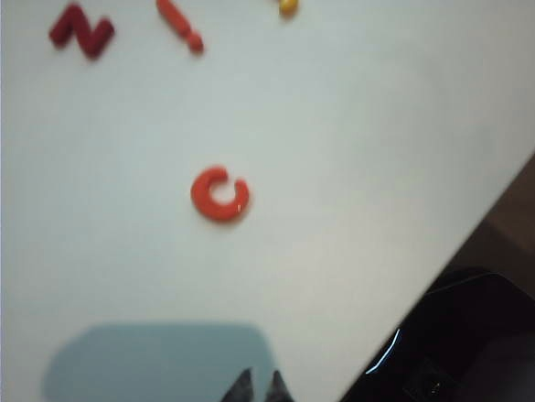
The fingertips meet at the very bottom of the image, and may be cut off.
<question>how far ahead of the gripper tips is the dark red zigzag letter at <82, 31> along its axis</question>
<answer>14.1 cm</answer>
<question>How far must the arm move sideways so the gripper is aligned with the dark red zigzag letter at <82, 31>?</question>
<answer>9.1 cm to the left</answer>
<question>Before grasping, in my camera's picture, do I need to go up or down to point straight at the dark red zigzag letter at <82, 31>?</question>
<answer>Up</answer>
